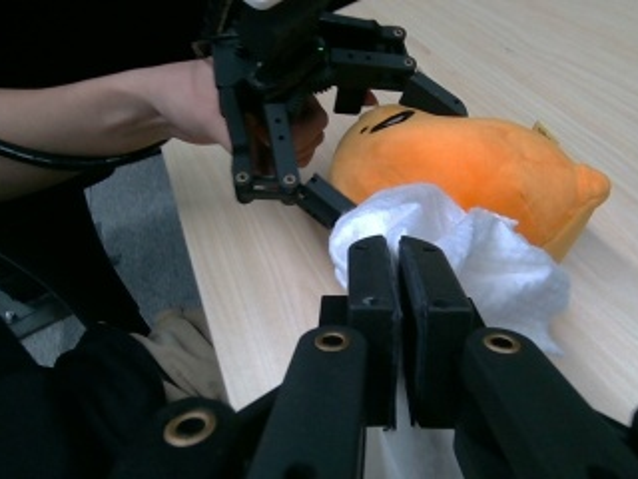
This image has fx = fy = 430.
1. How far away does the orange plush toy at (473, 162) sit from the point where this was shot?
189mm
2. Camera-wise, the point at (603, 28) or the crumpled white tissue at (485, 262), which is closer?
the crumpled white tissue at (485, 262)
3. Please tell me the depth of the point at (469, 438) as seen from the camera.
69mm
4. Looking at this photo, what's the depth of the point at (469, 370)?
65mm
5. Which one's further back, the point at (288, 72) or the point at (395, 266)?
the point at (288, 72)
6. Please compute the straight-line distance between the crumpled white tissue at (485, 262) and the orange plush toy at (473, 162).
85mm
